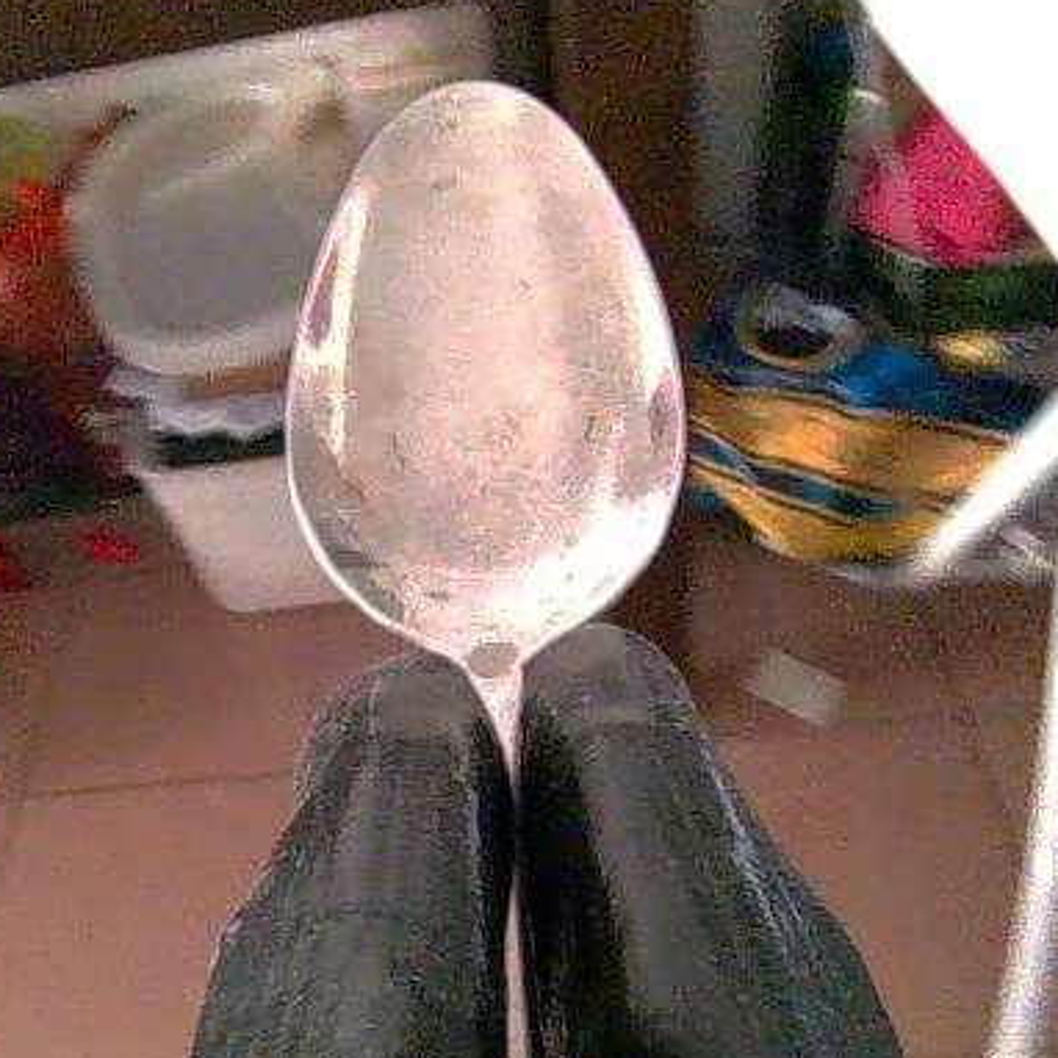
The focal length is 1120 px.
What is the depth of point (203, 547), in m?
1.067
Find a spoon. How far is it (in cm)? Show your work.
Pixel: (486, 386)
Edges: (360, 605), (609, 183)
Span in pixels = √((609 - 360)² + (605 - 183)²) = 490 px
Real span ≈ 5.1 cm
Depth = focal length × real span / span in pixels = 1120 × 5.1 / 490 = 11.7 cm
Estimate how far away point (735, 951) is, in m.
0.060
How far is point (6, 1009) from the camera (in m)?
0.927
